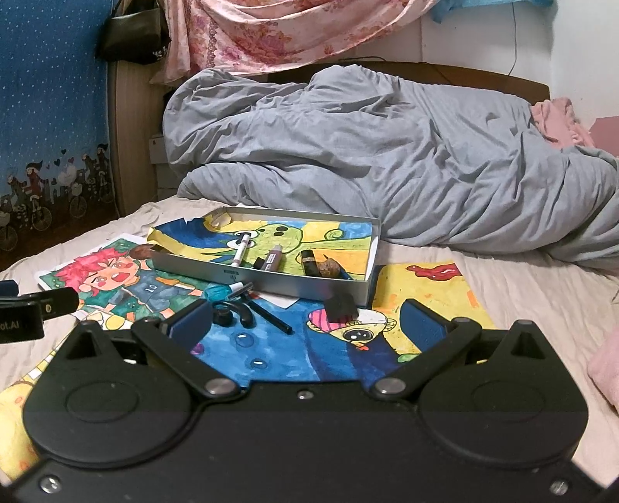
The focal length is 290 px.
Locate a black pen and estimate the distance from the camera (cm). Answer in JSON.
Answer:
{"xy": [270, 315], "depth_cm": 32.2}

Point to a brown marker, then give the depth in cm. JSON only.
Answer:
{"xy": [272, 260], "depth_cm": 41.8}

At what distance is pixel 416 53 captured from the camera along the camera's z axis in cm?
112.5

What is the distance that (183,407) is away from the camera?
0.154ft

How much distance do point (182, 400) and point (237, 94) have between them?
3.334ft

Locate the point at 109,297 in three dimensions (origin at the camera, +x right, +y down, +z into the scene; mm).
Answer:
(-290, 82, 342)

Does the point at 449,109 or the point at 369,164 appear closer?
the point at 369,164

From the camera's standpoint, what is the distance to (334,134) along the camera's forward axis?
62.8cm

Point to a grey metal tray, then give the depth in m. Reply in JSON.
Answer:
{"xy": [209, 271], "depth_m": 0.387}

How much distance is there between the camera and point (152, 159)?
1269mm

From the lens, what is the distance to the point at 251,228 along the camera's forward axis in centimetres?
59.3

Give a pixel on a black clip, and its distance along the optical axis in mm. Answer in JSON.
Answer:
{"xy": [341, 304], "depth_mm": 327}

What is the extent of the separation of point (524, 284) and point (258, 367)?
39.8 centimetres

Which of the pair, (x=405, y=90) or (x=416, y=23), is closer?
(x=405, y=90)

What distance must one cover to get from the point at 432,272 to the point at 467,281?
5.6cm

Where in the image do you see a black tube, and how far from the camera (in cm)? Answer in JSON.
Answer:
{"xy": [309, 261], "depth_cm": 40.9}

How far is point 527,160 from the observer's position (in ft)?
1.321

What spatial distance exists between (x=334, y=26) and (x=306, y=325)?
4.186 ft

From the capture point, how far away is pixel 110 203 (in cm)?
109.4

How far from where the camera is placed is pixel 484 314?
11.59 inches

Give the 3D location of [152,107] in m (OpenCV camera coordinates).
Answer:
(-0.804, -0.686, 1.211)

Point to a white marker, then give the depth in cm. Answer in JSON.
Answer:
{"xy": [240, 254], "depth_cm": 45.4}

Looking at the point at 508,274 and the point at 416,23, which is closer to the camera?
the point at 508,274
